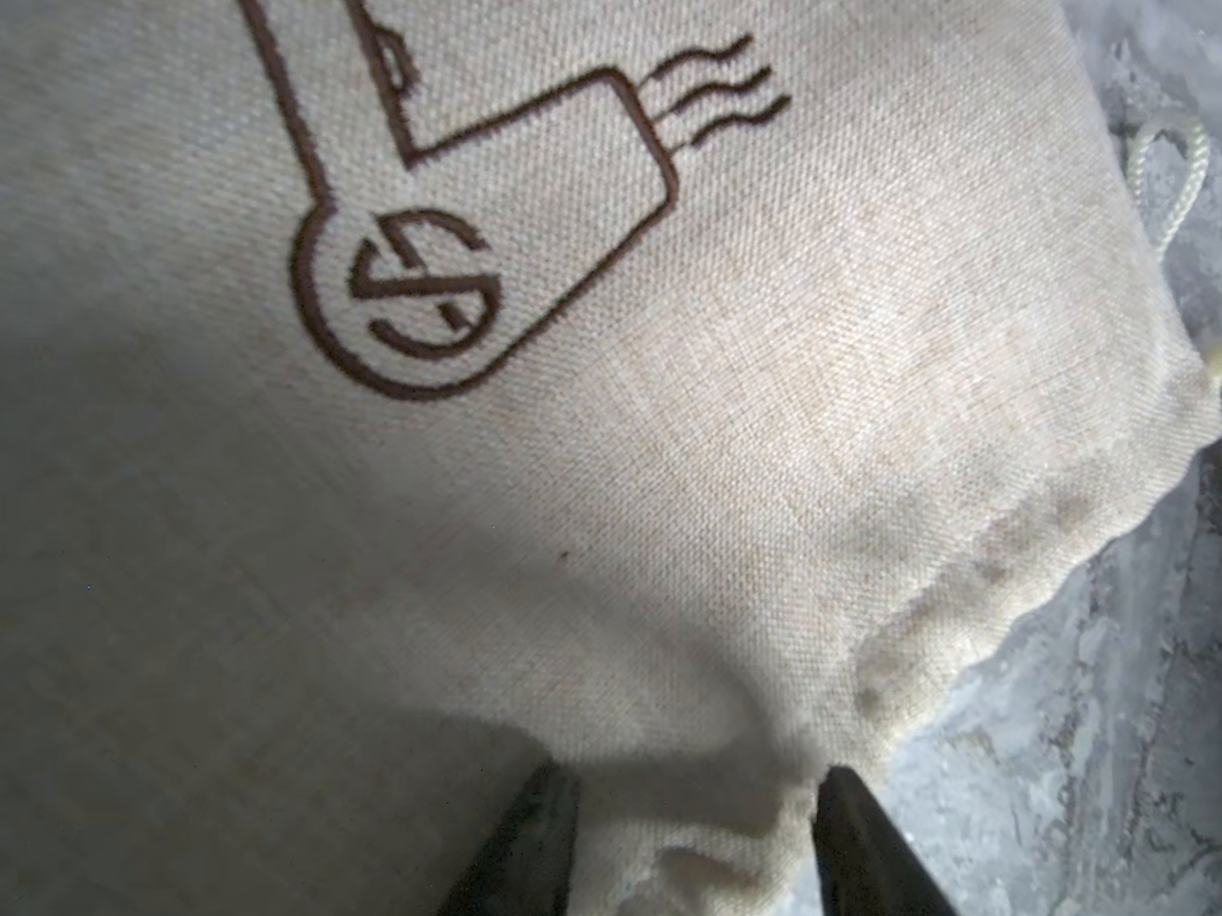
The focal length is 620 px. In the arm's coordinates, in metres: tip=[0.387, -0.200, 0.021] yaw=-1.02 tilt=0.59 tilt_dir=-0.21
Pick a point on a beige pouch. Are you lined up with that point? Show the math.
Beige pouch: at (492, 349)
Going straight down, the gripper lands at: (696, 804)
Gap right in the image ≈ -0.028 m
Gap up in the image ≈ 0.064 m
Image right, in the arm's axes = (cos(yaw), sin(yaw)) = (cos(-1.02), sin(-1.02)) = (0.523, -0.852)
Image up, in the arm's axes = (-sin(yaw), cos(yaw)) = (0.852, 0.523)
Move = gap right × image right + gap up × image up = -0.028 × (0.523, -0.852) + 0.064 × (0.852, 0.523) = (0.040, 0.057) m
New position = tip + move = (0.387, -0.200) + (0.040, 0.057) = (0.427, -0.143) m
Length of the move = √(0.040² + 0.057²) = 0.070 m
Lined up (within 0.02 m)? 0.070 ≥ 0.02, so no
